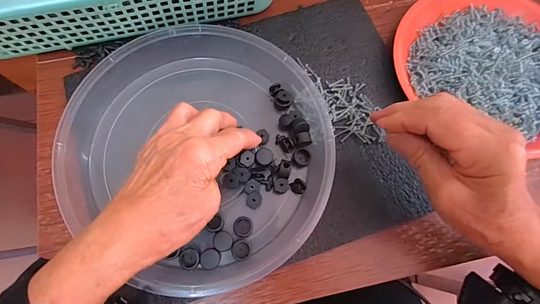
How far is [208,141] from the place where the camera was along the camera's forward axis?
205 mm

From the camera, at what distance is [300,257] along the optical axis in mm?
281

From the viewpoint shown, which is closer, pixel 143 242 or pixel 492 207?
pixel 143 242

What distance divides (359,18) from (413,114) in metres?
0.177

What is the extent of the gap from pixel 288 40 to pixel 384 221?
0.680 feet

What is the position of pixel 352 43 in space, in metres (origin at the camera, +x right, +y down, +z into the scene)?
(0.089, -0.119, 0.345)

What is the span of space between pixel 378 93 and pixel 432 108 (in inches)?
4.34

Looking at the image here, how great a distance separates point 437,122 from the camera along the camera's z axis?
0.215m

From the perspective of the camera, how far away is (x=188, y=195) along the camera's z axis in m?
0.191

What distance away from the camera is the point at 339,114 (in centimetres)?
31.6

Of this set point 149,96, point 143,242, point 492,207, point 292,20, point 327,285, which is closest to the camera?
point 143,242

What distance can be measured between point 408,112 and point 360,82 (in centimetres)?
10.6

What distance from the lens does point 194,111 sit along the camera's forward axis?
0.831 ft

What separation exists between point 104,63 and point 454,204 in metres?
0.303

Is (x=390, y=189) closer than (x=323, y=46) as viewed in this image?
Yes

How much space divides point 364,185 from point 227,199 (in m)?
0.130

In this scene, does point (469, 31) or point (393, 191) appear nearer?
point (393, 191)

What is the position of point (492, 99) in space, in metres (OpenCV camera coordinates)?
(0.213, -0.051, 0.317)

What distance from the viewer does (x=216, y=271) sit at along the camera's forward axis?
0.265m

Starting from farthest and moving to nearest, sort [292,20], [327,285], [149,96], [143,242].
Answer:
1. [292,20]
2. [149,96]
3. [327,285]
4. [143,242]

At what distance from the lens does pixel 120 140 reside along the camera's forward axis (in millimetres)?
301

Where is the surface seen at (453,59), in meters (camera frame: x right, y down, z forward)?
(0.180, -0.091, 0.319)

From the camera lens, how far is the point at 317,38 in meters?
0.342
